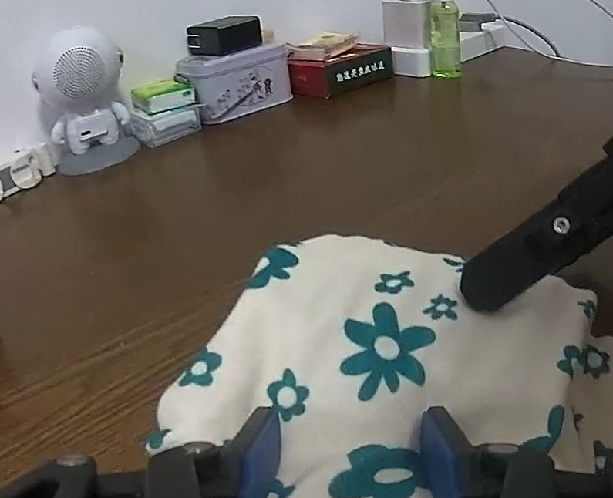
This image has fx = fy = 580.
The white robot speaker near (83, 104) from the spot at pixel (116, 340), distance? A rough figure will do. Answer in a sentence.
I'd say 12in.
From this vantage point, how far off is the spot at pixel (8, 71)? A rough figure will do. Answer in a sentence.
It's about 19in away.
Locate the green bottle and estimate the distance from the camera (inches).
(443, 35), 24in
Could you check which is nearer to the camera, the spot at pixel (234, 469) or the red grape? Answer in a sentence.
This photo doesn't show any red grape.
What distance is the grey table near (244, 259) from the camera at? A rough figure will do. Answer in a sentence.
There isn't a grey table in this view.
